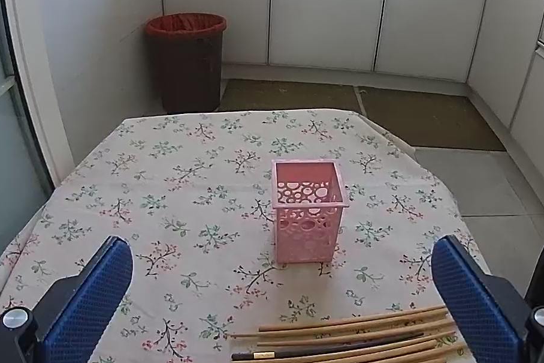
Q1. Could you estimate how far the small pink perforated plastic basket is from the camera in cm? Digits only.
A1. 36.5

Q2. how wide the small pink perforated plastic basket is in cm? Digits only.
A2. 6.9

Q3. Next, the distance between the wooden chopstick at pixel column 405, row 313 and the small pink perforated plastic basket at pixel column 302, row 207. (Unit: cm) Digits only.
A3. 16.9

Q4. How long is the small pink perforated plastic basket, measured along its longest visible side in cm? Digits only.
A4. 12.0

